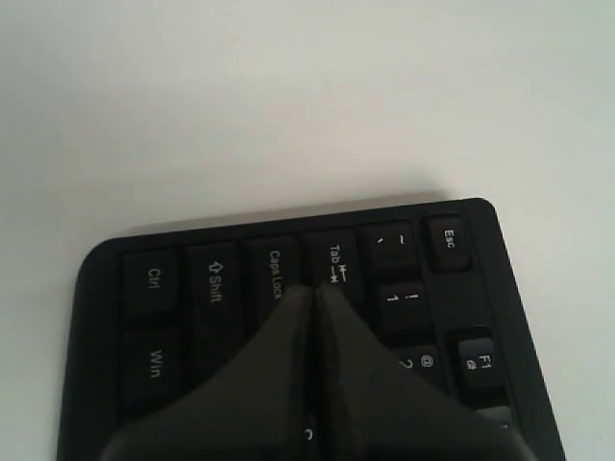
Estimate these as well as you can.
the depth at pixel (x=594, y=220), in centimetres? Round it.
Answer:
around 18 centimetres
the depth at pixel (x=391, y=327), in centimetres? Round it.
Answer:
around 14 centimetres
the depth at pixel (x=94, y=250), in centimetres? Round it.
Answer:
around 15 centimetres
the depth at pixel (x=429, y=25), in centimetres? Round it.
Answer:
around 21 centimetres
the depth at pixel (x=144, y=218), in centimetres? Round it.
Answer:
around 17 centimetres
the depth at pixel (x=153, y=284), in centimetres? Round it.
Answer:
around 15 centimetres
